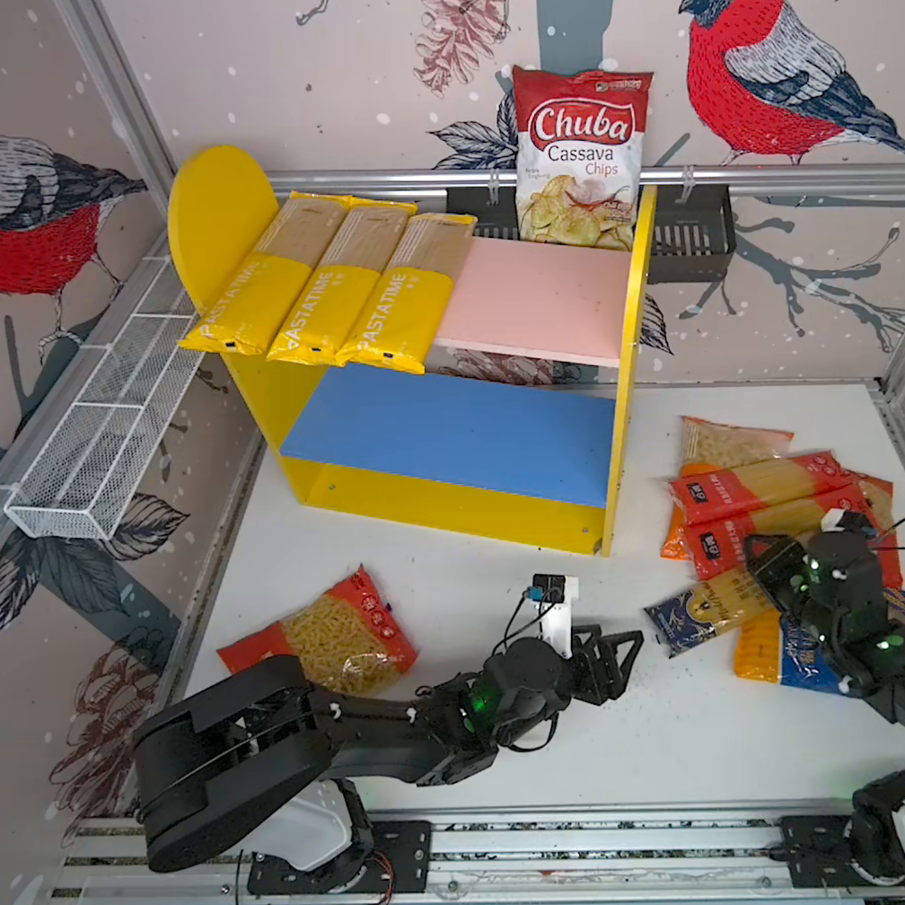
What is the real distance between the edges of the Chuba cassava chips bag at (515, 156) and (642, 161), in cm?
17.0
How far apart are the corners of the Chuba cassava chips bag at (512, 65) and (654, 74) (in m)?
0.19
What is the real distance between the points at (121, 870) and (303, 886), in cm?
21.9
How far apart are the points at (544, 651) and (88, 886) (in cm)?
60.0
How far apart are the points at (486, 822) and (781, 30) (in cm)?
104.8
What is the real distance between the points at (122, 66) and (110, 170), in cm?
12.6
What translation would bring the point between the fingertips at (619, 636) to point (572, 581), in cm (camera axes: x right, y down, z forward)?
-6.1, -8.1, -6.0
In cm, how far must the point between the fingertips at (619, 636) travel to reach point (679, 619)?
12.8
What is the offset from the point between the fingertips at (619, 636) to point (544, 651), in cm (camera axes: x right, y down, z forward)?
-9.2, -3.2, -15.8
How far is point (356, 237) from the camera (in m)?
0.82
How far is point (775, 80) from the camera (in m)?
0.88
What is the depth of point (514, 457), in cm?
94.6
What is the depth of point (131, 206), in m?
0.88
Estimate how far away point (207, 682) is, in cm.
89.0
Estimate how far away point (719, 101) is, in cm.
90.1
